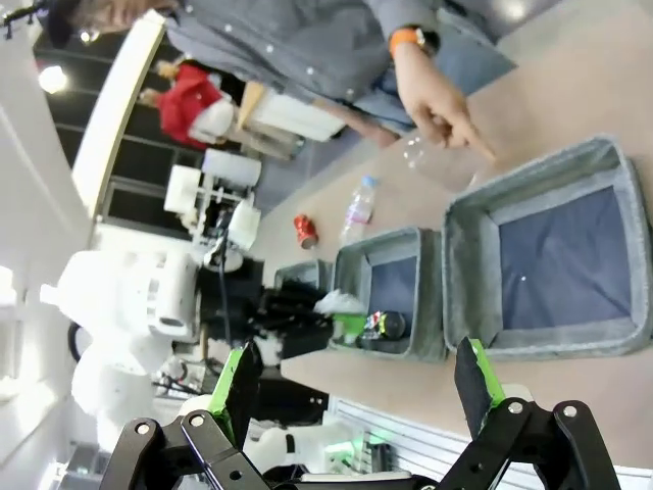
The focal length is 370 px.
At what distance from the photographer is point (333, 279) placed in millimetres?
820

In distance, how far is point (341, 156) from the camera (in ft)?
10.129

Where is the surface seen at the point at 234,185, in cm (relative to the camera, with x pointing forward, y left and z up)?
(564.0, 140.3, 104.3)

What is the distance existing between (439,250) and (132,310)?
467 mm

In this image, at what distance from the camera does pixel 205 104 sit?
3.676 m

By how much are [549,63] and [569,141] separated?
14.8 centimetres

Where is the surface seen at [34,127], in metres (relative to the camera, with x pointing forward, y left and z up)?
(2.299, 2.400, 1.038)

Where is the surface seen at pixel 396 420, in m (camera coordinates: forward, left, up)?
(0.869, -0.179, -0.419)

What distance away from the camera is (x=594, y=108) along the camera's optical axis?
0.392 m

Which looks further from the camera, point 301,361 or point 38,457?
point 38,457

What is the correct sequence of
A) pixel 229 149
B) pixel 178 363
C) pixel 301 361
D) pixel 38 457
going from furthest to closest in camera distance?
pixel 229 149, pixel 38 457, pixel 178 363, pixel 301 361

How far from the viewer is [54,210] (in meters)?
3.390

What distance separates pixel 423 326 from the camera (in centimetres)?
56.1

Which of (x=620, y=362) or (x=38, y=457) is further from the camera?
(x=38, y=457)

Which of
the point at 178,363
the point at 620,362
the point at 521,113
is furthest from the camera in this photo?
the point at 178,363

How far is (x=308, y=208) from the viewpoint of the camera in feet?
4.091

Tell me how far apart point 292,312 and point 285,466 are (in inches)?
30.16

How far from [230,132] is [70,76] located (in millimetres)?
3726

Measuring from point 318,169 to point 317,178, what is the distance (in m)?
0.079

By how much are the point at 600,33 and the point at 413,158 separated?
381 mm

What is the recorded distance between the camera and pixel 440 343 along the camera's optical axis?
574mm

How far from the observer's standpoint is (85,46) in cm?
465.0
